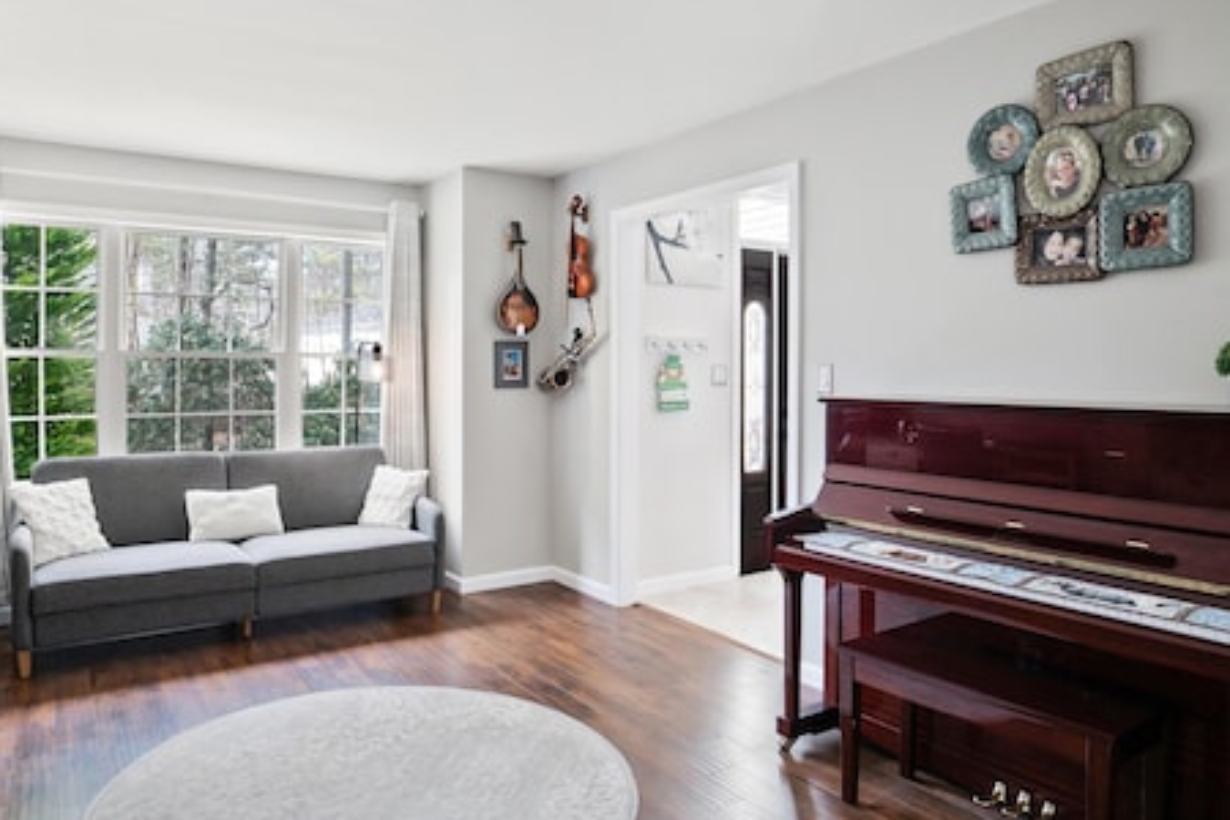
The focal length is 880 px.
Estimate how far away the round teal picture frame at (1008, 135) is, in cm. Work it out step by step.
Edges: (967, 135), (1040, 135)
Actual span ≈ 25.1 cm
Apparent span = 1040 - 967 = 73 px
Depth = focal length * actual span / apparent span = 880 * 25.1 / 73 = 302.6 cm
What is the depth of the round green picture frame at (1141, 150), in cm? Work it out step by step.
Edges: (1100, 145), (1194, 145)
Actual span ≈ 28.5 cm
Apparent span = 1194 - 1100 = 94 px
Depth = focal length * actual span / apparent span = 880 * 28.5 / 94 = 266.8 cm
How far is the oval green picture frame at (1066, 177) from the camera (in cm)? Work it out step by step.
Edges: (1061, 124), (1061, 218)
Actual span ≈ 30.7 cm
Apparent span = 218 - 124 = 94 px
Depth = focal length * actual span / apparent span = 880 * 30.7 / 94 = 287.4 cm
